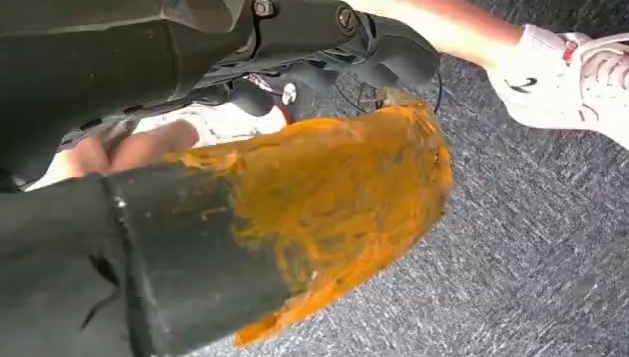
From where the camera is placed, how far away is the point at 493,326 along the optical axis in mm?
514

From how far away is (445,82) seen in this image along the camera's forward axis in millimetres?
595

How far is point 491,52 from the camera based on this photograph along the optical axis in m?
0.423

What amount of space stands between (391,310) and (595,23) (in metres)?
0.438

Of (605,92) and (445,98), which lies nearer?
(605,92)

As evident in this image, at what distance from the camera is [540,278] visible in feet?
1.568

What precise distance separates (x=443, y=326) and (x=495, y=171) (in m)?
0.214

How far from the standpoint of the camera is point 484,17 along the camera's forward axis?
42.0cm

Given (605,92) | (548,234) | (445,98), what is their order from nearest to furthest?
(605,92)
(548,234)
(445,98)

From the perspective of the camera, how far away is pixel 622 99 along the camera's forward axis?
0.363 metres

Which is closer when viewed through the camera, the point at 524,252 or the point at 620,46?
the point at 620,46

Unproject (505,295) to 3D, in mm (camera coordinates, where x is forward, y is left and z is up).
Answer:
(507, -229, -140)

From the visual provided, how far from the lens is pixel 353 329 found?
0.684 metres

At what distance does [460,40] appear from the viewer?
0.432m

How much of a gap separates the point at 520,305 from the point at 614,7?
333 millimetres

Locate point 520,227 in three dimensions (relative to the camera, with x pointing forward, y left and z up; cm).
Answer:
(50.0, -24.1, -5.7)

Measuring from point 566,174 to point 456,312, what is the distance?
217mm

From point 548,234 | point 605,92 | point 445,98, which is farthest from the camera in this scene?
point 445,98

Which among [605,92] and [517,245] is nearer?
[605,92]

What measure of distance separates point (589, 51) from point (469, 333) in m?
0.349

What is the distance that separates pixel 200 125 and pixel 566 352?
700 millimetres

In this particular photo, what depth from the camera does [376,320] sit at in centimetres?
65.2

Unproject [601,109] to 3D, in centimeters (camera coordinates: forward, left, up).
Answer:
(37.4, -24.8, 5.9)
